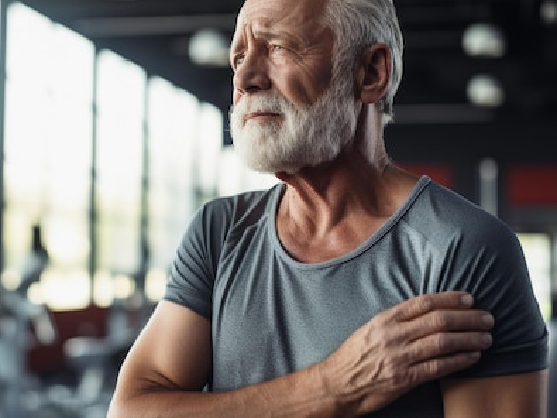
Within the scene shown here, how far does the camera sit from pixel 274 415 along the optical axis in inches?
42.1

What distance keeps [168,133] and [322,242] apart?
38.0 feet

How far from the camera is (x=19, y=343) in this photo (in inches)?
209

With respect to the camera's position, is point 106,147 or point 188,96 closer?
point 106,147

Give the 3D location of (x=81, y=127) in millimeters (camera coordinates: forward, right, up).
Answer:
(9763, -1954, 804)

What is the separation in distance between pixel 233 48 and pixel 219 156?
1375 cm

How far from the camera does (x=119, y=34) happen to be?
10.6 m

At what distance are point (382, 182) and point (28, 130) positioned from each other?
25.4ft

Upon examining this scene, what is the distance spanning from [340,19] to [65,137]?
8510 millimetres

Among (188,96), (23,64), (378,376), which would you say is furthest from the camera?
(188,96)

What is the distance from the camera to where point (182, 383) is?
1.18 meters

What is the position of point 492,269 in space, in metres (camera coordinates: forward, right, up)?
(1.07, 0.23, -0.06)

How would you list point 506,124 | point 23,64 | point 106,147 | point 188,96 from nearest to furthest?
point 23,64 → point 106,147 → point 188,96 → point 506,124

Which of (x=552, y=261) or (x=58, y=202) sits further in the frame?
(x=552, y=261)

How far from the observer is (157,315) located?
124 centimetres

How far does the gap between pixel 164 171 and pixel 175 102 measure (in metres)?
1.05

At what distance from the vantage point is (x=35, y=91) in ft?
28.6

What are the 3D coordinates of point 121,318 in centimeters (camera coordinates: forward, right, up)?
(705, -112, -78)

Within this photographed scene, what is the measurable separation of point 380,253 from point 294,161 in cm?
16

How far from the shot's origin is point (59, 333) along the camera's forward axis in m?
9.21

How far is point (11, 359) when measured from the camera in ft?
17.3

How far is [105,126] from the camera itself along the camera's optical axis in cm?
1037

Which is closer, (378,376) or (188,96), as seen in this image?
(378,376)
